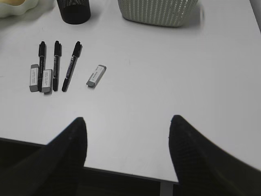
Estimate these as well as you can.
Should the TCP slide left or right to align with the basket at (159, 10)? Tell me briefly.
Answer: Right!
Horizontal and vertical move so the jaws point at the pen holder at (74, 10)? Tell me briefly.
Answer: 4.9 inches left and 1.9 inches up in the gripper frame.
Gripper fingertips — closer to the erasers at (96, 76) or the pens at (55, 65)? Tell me briefly.
Answer: Looks like the erasers.
To aim the TCP right at the basket at (159, 10), is that up or down in the image? Tell me briefly.
Answer: Up in the wrist-cam view.
In this picture, how far from the camera is the basket at (159, 10)? Tell me briefly.
Answer: Roughly 18.5 inches from the viewpoint.
how far forward along the tool axis is the pen holder at (74, 10) relative to the finger tips
Tell me briefly.
Answer: Something like 16.6 inches.
